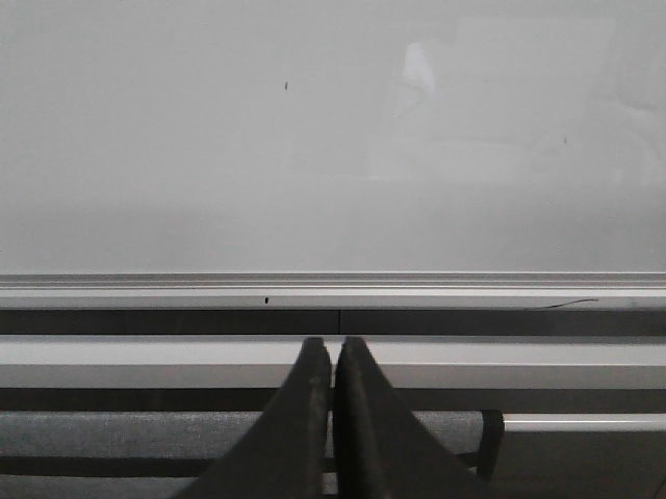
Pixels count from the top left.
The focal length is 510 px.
(1) For my depth test, please say which of the spot at pixel [362, 472] and the spot at pixel [445, 394] is the farther object.
Solution: The spot at pixel [445, 394].
(2) What's the depth of the spot at pixel [350, 295] in this frame?
Solution: Roughly 234 mm.
(3) How far apart are the spot at pixel [445, 394] and the spot at pixel [362, 472] in real space, point to point?
Solution: Roughly 235 mm.
(4) Please report the distance between the lens and the spot at pixel [412, 342].
Solution: Roughly 261 mm.
(5) What's the depth to the spot at pixel [135, 375]?
Solution: Roughly 262 mm.
(6) please estimate depth for the spot at pixel [562, 365]
Solution: Roughly 257 mm.
(7) How much distance separates the camera from the spot at pixel [85, 428]?
Solution: Roughly 294 mm.
